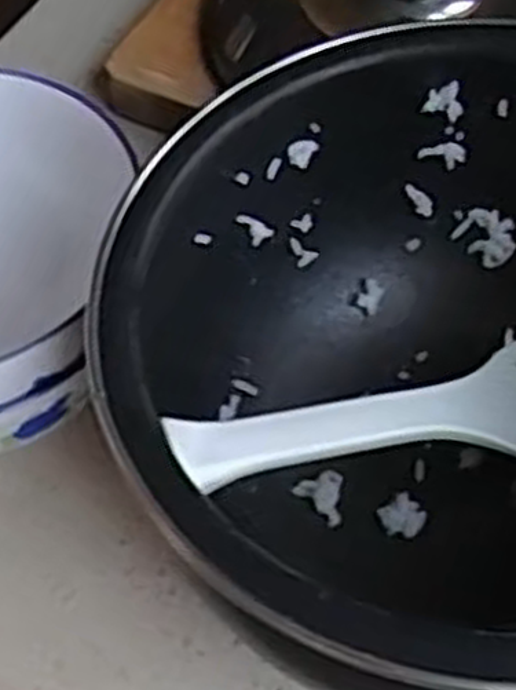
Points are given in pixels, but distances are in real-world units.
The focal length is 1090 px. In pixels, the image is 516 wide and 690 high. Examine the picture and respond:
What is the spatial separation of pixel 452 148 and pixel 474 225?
0.117 ft

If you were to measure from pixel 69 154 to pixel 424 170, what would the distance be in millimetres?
139

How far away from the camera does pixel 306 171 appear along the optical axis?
41.3 cm

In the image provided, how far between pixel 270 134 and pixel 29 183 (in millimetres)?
92

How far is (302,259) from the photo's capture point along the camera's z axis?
0.434 m

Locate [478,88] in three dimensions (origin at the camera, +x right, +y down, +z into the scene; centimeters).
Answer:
(8.1, -9.4, 39.1)

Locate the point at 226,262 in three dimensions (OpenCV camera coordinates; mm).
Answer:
(-12, -31, 409)

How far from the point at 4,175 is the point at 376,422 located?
0.166 metres

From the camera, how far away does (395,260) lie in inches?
17.54

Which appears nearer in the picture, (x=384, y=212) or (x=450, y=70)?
(x=450, y=70)

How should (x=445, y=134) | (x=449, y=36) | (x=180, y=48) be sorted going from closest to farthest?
(x=449, y=36), (x=445, y=134), (x=180, y=48)

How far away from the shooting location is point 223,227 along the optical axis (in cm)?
40.0

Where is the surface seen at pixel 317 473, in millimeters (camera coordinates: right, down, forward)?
(22, 47, 411)

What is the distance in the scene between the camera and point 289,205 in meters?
0.421

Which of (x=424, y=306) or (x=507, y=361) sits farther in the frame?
(x=424, y=306)

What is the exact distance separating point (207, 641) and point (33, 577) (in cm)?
6.7

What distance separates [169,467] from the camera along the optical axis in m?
0.291

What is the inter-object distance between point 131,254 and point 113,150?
8.5 centimetres

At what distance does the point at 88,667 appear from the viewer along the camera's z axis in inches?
15.08

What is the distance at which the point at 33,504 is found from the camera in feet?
1.357

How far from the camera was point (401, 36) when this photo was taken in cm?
37.6

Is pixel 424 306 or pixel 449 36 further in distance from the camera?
pixel 424 306

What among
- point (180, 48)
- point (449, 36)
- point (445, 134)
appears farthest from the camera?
point (180, 48)
